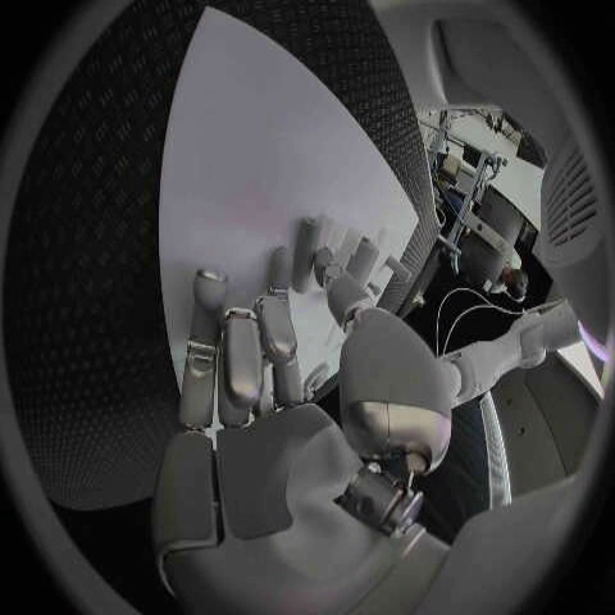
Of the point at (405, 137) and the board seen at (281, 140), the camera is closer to the board seen at (281, 140).
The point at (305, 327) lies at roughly 21 cm from the camera.
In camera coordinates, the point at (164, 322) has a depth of 10 cm.
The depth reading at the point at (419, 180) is 22 cm.
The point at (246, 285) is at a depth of 12 cm.
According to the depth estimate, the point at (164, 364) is 11 cm from the camera.
